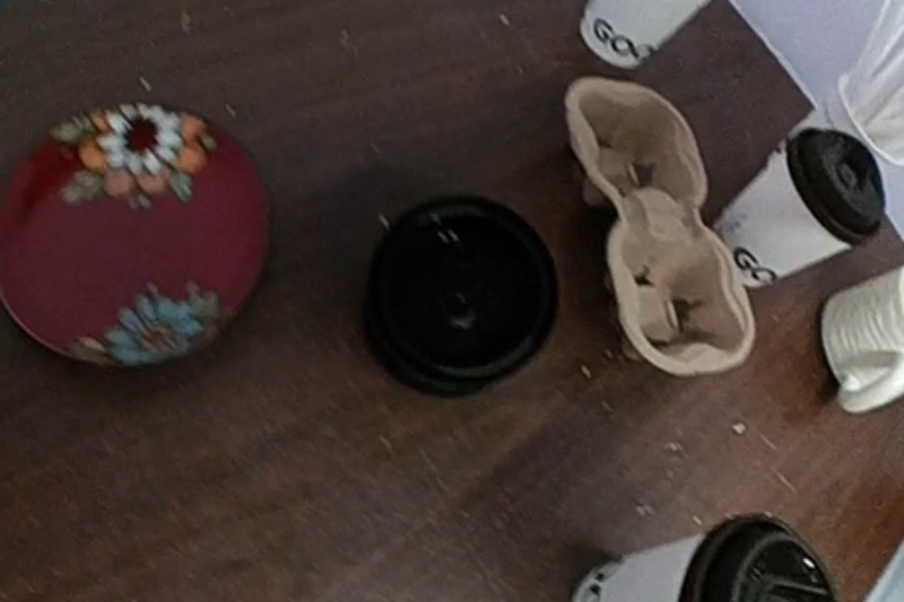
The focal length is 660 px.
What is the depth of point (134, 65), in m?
0.365
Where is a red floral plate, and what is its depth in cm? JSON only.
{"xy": [128, 238], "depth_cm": 32.1}
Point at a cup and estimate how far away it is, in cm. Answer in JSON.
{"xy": [812, 204], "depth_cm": 37.3}
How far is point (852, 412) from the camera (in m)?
0.472
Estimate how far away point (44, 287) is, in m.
0.292
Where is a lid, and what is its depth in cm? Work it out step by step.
Pixel: (463, 283)
Opposite edges: (390, 229), (523, 362)
Span in pixels = sqrt((523 - 390)^2 + (362 - 229)^2) = 188 px
Real span: about 8.6 cm
Distance = focal length * real span / span in pixels = 660 * 8.6 / 188 = 30.2 cm
